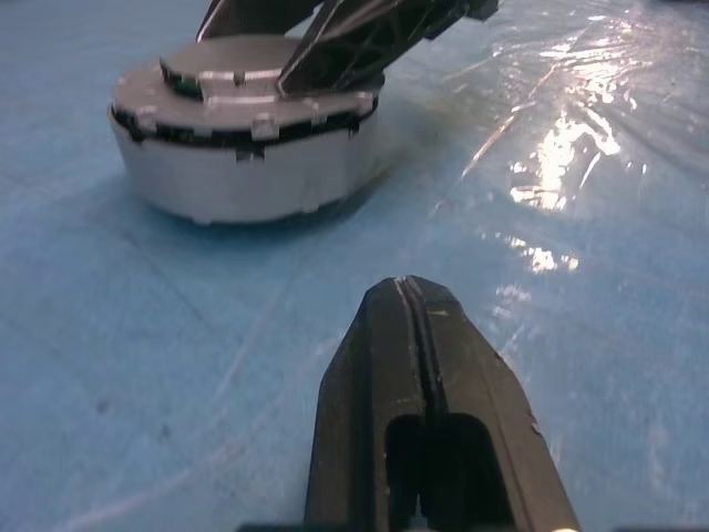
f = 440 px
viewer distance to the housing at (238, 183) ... 12 centimetres.
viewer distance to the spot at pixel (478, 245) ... 16 centimetres.
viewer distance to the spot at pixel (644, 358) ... 12 centimetres.
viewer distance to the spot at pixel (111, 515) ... 9 centimetres.
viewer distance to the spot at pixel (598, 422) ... 11 centimetres.
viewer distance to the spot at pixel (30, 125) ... 20 centimetres.
